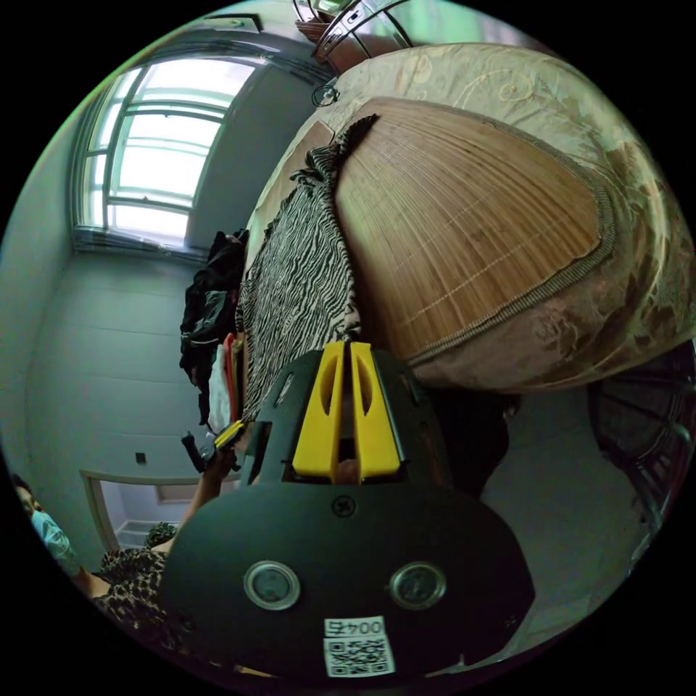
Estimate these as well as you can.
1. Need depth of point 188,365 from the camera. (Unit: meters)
~1.312m.
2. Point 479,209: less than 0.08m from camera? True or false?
False.
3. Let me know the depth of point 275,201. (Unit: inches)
~31.3in.
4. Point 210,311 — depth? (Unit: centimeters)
~109.1cm.
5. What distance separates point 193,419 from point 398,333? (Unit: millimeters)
~2554mm.
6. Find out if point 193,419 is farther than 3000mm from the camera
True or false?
False.
